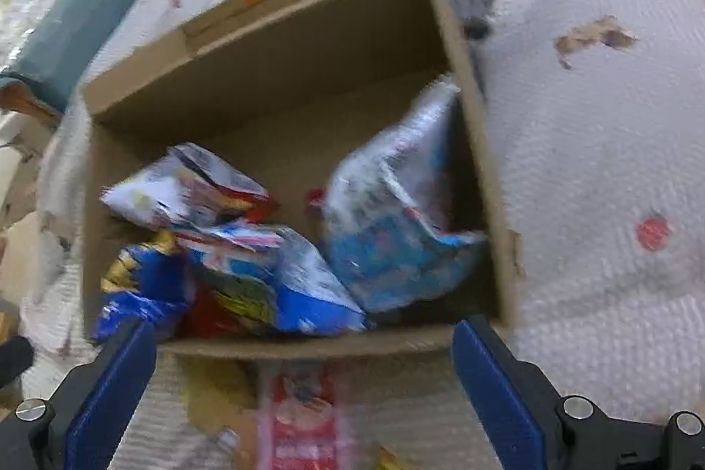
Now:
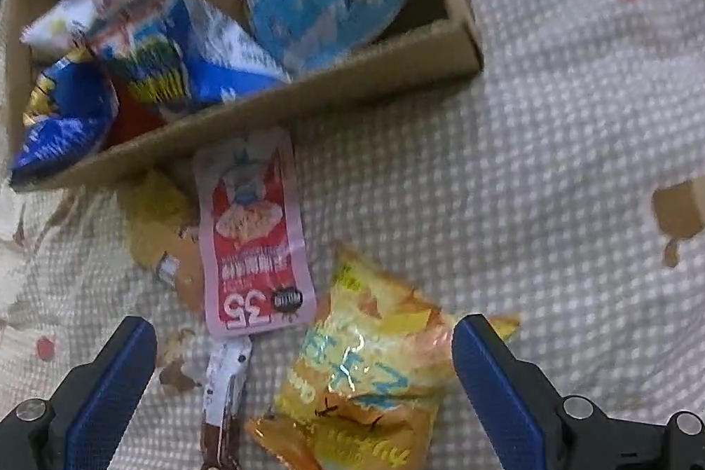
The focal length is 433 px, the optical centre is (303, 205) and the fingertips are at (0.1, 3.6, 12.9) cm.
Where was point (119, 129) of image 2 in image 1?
[195, 317]
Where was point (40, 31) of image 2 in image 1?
[121, 197]
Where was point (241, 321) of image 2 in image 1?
out of view
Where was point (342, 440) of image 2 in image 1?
out of view
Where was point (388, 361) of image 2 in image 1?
out of view
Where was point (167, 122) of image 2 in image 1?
[246, 332]
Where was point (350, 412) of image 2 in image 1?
out of view
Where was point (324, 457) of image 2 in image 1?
out of view
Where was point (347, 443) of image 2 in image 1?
out of view
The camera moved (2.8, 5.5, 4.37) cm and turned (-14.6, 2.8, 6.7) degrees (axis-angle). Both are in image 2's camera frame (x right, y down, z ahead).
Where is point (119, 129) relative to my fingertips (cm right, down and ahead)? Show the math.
Match in image 1: (195, 317)
Lens distortion: too large to triangulate
Depth ≈ 23.9 cm
Right of the camera ≈ -11.0 cm
Down from the camera ≈ -4.5 cm
Offset = (right, down, depth) - fingertips = (-11.0, -4.5, 23.9) - (0.1, 3.6, 12.9) = (-11.1, -8.1, 11.0) cm
Is that point where the fingertips would close? no
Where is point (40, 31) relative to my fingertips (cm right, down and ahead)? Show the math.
Match in image 1: (121, 197)
Lens distortion: too large to triangulate
Depth ≈ 23.5 cm
Right of the camera ≈ -17.7 cm
Down from the camera ≈ -11.7 cm
Offset = (right, down, depth) - fingertips = (-17.7, -11.7, 23.5) - (0.1, 3.6, 12.9) = (-17.8, -15.3, 10.6) cm
Is that point where the fingertips would close? no
